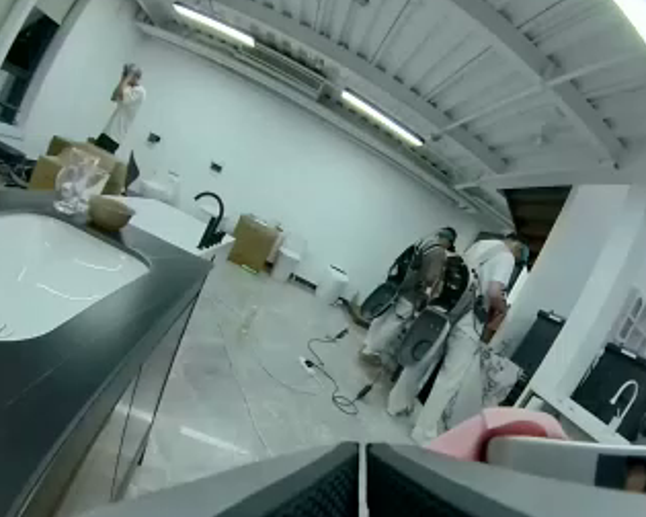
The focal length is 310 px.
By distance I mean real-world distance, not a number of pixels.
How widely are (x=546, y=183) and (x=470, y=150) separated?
3.414ft

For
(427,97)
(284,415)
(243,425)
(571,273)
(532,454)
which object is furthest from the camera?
(427,97)

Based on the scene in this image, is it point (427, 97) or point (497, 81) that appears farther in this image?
point (427, 97)

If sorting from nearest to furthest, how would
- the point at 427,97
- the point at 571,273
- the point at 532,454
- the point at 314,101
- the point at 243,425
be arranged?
the point at 532,454 → the point at 243,425 → the point at 571,273 → the point at 427,97 → the point at 314,101

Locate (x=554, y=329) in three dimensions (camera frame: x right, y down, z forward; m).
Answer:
(2.089, 0.602, 2.308)

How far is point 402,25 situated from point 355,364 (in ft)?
10.659

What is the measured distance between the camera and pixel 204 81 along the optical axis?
4.628 m

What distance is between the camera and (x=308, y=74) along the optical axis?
4138 millimetres

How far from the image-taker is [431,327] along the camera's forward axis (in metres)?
2.081

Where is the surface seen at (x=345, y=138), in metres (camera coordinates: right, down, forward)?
(0.352, -1.999, 5.032)

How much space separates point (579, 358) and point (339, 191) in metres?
4.190

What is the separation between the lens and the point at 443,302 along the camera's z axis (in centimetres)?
211.6

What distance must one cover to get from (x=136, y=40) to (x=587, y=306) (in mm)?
6703

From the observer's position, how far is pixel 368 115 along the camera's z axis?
4.737 m

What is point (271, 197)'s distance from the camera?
5.061 meters

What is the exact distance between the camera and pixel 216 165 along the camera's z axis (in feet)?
15.991

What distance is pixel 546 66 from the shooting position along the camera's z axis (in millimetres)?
1816

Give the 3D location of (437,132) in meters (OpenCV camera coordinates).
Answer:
(1.386, -1.590, 3.588)

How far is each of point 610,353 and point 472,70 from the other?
8.989 ft

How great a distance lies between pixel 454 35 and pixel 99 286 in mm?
3037

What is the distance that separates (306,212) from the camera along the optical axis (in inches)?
203.03

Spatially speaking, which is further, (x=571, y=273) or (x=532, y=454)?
(x=571, y=273)

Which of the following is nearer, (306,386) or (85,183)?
(85,183)
